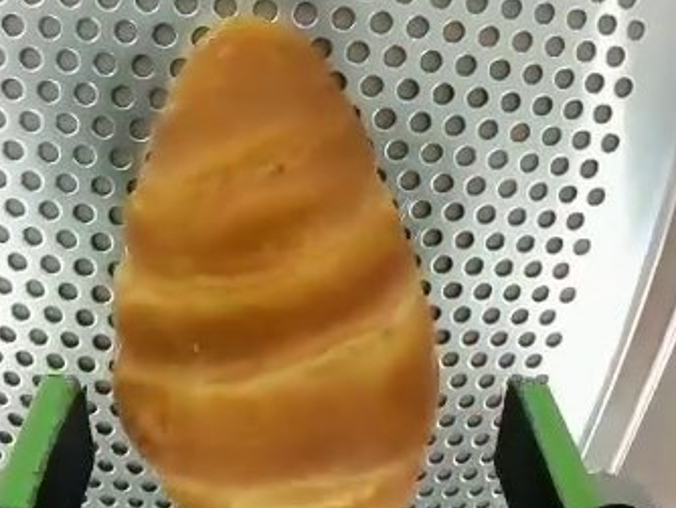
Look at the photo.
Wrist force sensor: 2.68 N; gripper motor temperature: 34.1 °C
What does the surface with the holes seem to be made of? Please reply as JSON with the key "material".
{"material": "metal"}

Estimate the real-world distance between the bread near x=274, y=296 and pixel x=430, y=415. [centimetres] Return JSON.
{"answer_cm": 4.5}

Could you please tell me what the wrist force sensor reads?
2.68 N

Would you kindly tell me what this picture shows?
A golden-brown, croissant-like piece of bread rests on a shiny surface full of round holes, with two green and black gripper fingertips at the lower edges.

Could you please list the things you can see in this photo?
A croissant-like bread, a perforated metal surface, green and black gripper fingers

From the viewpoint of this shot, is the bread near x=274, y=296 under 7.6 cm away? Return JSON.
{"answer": false}

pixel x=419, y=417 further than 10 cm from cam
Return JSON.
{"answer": true}

